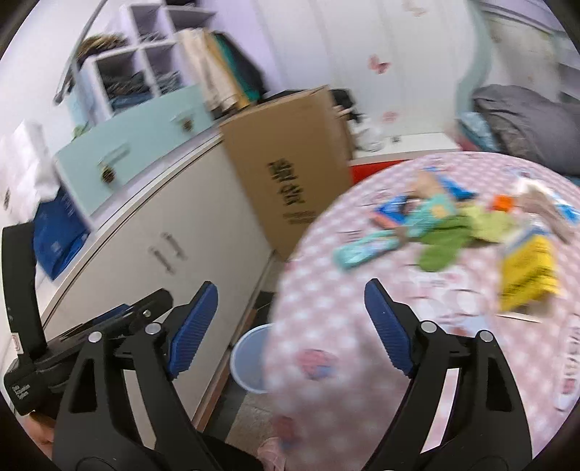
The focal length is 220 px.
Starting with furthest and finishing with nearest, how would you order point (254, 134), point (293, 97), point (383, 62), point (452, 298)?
1. point (383, 62)
2. point (254, 134)
3. point (293, 97)
4. point (452, 298)

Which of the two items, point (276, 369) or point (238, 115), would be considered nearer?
point (276, 369)

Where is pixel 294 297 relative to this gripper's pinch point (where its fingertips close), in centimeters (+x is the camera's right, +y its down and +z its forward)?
(0.2, 3.6, 8.3)

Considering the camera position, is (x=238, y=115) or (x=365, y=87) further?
(x=365, y=87)

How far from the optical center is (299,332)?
179mm

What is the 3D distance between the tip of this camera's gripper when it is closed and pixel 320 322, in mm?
76

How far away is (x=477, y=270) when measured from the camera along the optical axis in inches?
6.06

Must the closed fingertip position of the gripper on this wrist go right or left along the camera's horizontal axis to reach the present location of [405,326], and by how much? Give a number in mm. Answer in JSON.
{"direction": "right", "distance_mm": 43}

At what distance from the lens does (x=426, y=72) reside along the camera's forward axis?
937 mm

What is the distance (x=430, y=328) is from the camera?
6.8 cm

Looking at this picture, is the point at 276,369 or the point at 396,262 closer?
the point at 276,369

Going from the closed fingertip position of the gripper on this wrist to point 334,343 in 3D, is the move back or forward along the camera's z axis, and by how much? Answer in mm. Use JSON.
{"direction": "forward", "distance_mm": 31}

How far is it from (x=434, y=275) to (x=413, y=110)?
138.3cm

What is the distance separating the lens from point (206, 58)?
0.795 meters

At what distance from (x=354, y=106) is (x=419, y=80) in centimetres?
48.1

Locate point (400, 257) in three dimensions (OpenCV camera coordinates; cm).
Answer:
(11.0, 3.5, 20.6)

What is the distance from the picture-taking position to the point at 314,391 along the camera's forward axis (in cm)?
13.1

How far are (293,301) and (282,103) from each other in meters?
0.704

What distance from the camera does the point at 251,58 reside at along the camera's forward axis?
1.118 meters

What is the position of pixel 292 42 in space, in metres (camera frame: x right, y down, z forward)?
(0.009, -1.125, 1.053)

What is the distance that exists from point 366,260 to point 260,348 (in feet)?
2.189

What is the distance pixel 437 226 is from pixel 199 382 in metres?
0.934

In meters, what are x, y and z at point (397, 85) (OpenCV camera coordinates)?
(0.655, -0.845, 1.068)

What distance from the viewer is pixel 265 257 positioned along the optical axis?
1.192m

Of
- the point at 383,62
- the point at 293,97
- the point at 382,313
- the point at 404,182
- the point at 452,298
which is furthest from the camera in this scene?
the point at 383,62

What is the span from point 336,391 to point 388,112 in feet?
4.836

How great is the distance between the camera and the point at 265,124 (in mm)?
776
